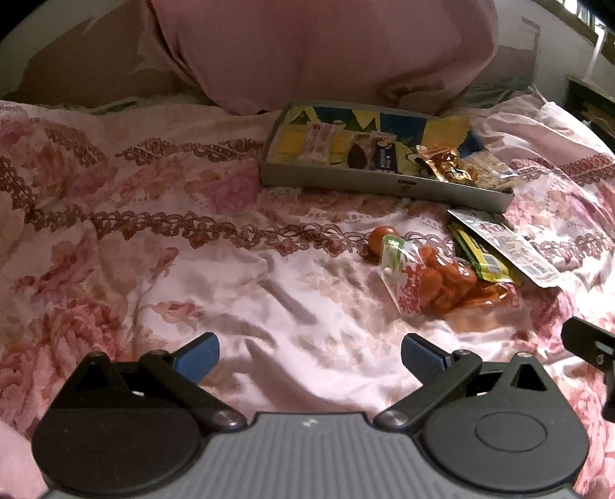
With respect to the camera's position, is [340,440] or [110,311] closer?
[340,440]

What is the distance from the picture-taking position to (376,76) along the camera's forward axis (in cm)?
59.4

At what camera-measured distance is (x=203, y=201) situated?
32.8 centimetres

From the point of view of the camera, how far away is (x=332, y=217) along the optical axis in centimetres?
31.8

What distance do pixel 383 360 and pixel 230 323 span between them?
12.0 centimetres

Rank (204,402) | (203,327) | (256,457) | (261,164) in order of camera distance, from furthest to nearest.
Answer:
(261,164) → (203,327) → (204,402) → (256,457)

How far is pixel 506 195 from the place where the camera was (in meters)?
0.32

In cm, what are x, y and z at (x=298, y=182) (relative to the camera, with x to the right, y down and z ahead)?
(-1.5, -10.7, 35.3)

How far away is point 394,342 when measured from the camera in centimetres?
22.1

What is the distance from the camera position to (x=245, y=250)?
0.920 feet

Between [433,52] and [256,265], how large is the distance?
0.66 metres

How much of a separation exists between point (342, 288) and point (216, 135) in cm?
35.7

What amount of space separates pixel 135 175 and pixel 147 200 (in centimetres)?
8.2

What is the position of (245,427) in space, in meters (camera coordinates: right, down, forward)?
(-0.015, 0.037, 0.057)

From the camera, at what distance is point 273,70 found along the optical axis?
1.893 ft

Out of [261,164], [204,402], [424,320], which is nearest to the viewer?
[204,402]

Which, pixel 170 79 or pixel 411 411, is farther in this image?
pixel 170 79

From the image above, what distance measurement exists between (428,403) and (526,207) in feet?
1.51

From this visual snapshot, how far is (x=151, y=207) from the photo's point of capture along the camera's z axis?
0.32 m

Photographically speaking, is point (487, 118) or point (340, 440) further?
point (487, 118)

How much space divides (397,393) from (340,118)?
1.627 feet

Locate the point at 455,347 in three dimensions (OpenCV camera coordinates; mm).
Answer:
(127, 71, 221)

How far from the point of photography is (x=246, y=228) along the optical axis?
0.30 meters
